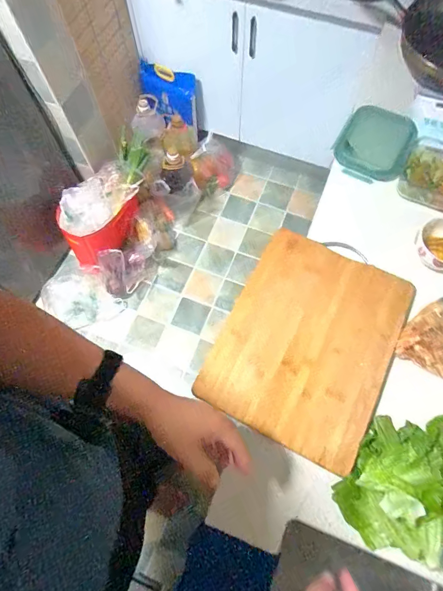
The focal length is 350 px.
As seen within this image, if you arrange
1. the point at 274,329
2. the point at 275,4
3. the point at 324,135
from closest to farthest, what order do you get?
the point at 274,329 < the point at 275,4 < the point at 324,135

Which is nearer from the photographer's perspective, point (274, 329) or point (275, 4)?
point (274, 329)

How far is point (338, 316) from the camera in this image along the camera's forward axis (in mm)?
654

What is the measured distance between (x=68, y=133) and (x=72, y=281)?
0.599 meters

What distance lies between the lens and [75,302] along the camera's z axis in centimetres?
154.1

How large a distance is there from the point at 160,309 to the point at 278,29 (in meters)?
1.163

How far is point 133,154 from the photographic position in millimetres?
1370

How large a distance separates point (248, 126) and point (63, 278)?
1125 mm

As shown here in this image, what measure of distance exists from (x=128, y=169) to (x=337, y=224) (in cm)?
91.7

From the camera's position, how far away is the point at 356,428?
590 mm

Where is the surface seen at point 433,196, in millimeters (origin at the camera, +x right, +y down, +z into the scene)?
(462, -217, 755)

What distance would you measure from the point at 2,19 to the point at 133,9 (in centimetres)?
54.2

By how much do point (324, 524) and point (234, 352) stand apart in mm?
310

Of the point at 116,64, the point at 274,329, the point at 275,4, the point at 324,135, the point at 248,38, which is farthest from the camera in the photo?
the point at 324,135

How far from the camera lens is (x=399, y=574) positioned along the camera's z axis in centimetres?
69.4

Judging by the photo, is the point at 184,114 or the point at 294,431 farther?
the point at 184,114

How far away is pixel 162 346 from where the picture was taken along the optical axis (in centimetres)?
150.4

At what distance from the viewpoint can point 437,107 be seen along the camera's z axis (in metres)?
0.864

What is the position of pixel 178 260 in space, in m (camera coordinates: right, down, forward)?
(-0.196, -0.161, 1.583)

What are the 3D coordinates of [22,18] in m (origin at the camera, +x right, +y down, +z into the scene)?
(-0.557, -0.776, 0.970)

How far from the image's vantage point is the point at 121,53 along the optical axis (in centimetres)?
142.9

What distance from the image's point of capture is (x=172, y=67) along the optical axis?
1.480 metres
